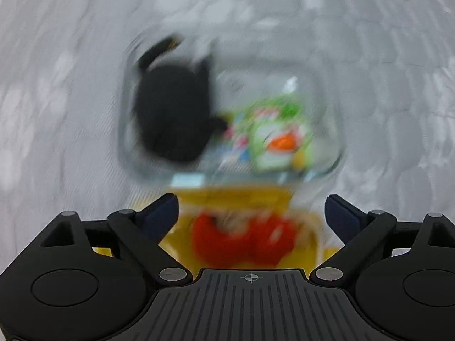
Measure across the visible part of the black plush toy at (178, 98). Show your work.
Physical size ≈ 6.0 cm
Edge pixels: (134, 110), (209, 91)
Size in the image = √((209 − 134)² + (110 − 91)²) = 77 px
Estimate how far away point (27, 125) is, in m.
0.21
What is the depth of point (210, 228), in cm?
19.4
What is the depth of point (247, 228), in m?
0.20
